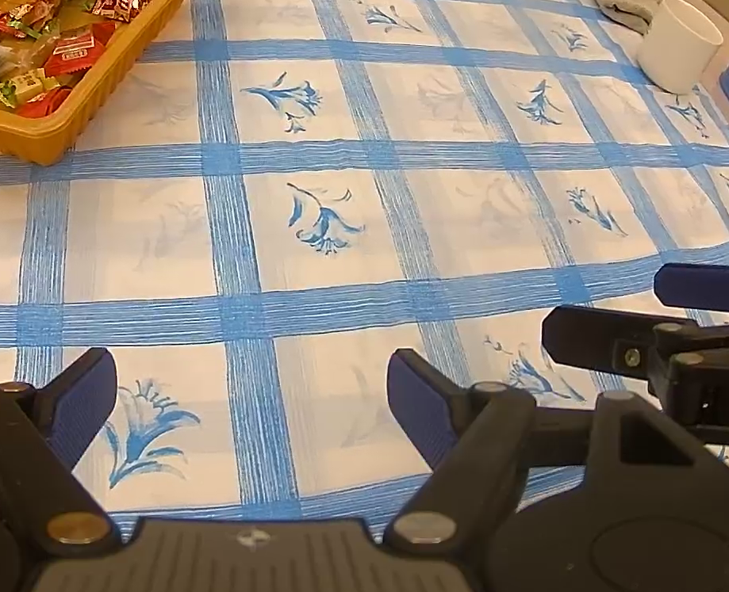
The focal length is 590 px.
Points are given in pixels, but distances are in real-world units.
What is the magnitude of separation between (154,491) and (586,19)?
0.647m

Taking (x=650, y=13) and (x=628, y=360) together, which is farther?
(x=650, y=13)

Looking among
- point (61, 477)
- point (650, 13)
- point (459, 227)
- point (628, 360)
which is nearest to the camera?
point (61, 477)

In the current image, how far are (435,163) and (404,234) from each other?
73 mm

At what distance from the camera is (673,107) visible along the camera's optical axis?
0.550m

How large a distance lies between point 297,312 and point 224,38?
0.251 meters

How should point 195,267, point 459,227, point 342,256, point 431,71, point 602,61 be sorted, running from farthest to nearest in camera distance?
point 602,61 → point 431,71 → point 459,227 → point 342,256 → point 195,267

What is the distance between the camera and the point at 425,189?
397 mm

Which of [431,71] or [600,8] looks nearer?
[431,71]

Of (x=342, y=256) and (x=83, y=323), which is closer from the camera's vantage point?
(x=83, y=323)

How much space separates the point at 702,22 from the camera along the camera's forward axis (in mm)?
528

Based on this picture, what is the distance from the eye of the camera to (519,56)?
517 mm

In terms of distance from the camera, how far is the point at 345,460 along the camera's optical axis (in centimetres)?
29.2

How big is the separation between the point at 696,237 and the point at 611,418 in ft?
1.446

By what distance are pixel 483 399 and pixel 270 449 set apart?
20.1 centimetres

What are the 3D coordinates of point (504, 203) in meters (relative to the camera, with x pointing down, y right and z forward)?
(-0.063, 0.101, 0.408)

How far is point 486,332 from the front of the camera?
1.149ft

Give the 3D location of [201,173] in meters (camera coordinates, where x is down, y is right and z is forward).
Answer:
(-0.077, -0.102, 0.357)

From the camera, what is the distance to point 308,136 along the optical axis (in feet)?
1.299

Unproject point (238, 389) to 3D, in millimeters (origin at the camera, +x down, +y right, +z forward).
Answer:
(49, -63, 295)

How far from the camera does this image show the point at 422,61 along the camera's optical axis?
1.559 ft

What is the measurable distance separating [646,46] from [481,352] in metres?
0.433

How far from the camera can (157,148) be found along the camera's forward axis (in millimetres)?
359
